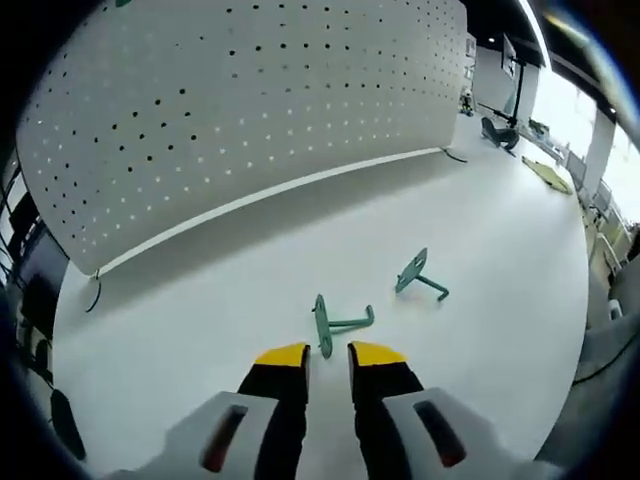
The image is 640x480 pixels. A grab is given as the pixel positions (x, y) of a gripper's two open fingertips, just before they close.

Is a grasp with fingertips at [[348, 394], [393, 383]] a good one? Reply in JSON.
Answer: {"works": false, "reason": "misses"}

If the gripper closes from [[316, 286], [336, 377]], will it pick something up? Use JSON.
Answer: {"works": true}

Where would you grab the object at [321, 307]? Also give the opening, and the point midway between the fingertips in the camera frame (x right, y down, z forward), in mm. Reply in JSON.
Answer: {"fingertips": [[301, 332], [344, 325]], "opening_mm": 30, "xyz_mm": [-2, 59, 139]}

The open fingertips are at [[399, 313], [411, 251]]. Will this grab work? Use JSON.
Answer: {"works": true}

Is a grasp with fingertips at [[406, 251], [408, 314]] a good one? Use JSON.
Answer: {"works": true}

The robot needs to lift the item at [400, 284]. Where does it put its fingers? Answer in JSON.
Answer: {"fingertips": [[374, 296], [434, 263]]}

